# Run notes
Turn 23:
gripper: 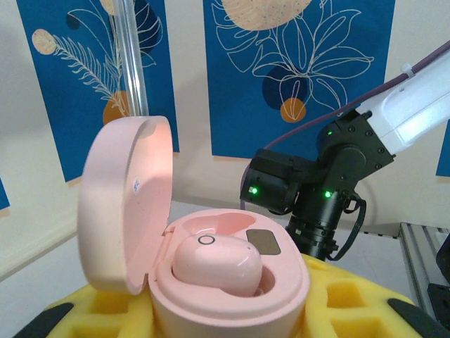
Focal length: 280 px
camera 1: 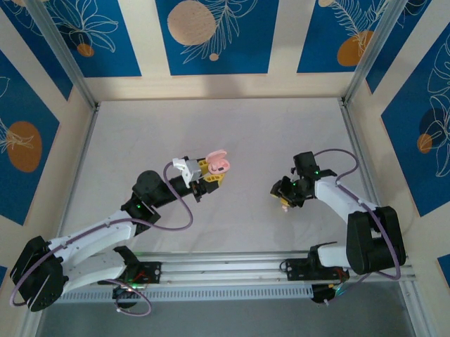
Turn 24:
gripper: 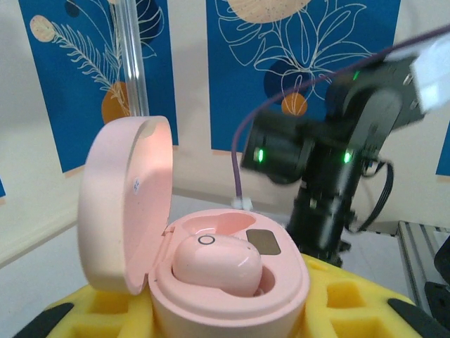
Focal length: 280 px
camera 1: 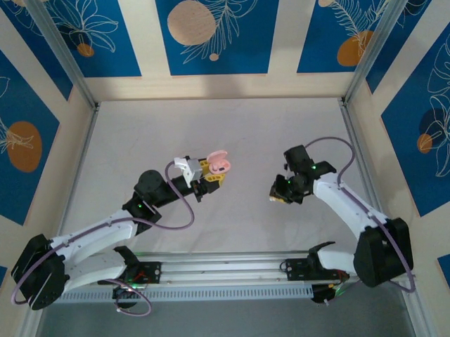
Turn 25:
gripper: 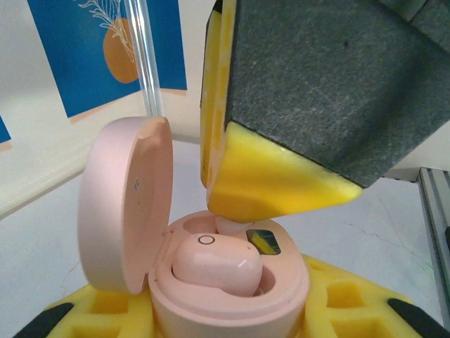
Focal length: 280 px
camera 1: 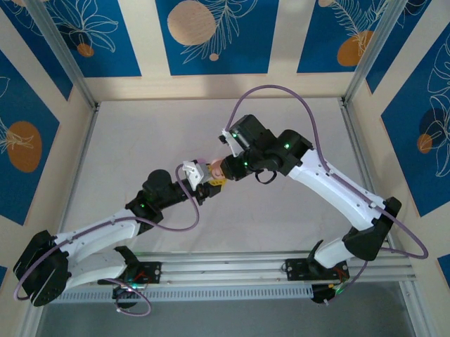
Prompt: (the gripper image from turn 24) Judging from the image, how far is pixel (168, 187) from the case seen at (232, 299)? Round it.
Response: about 2 inches

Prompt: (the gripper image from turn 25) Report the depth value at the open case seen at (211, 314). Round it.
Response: about 2 inches

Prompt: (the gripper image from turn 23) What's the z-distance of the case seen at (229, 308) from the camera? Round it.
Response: about 2 inches

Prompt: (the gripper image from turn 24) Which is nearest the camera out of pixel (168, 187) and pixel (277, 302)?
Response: pixel (277, 302)

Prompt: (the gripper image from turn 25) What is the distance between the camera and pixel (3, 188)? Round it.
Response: about 21 inches

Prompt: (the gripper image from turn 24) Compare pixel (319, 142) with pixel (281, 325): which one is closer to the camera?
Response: pixel (281, 325)

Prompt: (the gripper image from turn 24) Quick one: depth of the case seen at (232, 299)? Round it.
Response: about 2 inches

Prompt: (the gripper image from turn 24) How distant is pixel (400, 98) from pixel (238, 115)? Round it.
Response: about 20 inches

